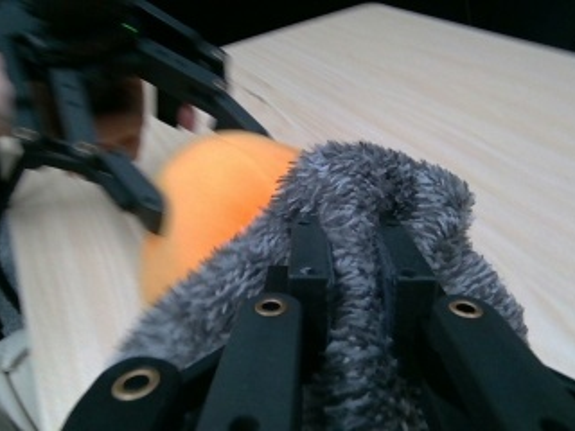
1. Give me the range from the camera to the grey fuzzy cloth seen at [372, 198]. (Unit: cm) Just the number.
9.4
2. Give me the range from the camera to point [105, 45]. (Unit: cm) Just the number.
19.8
3. Give me the range from the camera to point [180, 175]. (Unit: cm) Just the number.
16.6
4. Give me the range from the camera to point [22, 88]. (Unit: cm) Just the number.
17.6
5. Give me the range from the camera to point [220, 194]. (Unit: cm) Just the number.
14.2
6. Give me the range from the camera to point [538, 119]. (Unit: cm) Just the number.
35.5
